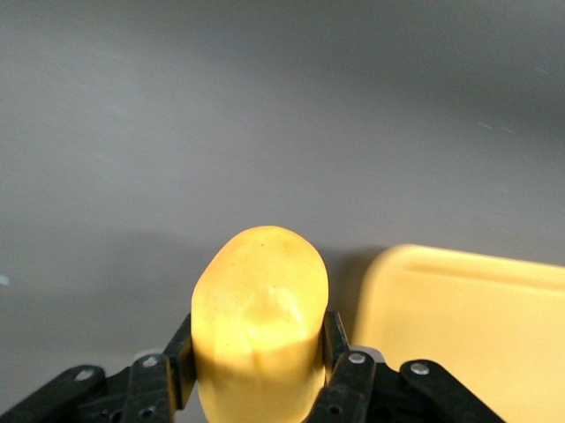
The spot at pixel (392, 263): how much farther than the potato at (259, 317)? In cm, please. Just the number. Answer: 14.1
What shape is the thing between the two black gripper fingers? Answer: It is a rounded, elongated oval.
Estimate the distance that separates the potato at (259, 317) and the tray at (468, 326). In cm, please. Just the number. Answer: 24.7
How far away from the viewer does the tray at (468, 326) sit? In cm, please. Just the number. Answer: 29.6
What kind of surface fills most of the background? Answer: A plain, smooth grey surface
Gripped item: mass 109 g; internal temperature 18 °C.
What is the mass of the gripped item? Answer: The gripped item has a mass of 109 g.
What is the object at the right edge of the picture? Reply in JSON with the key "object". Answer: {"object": "yellow tray"}
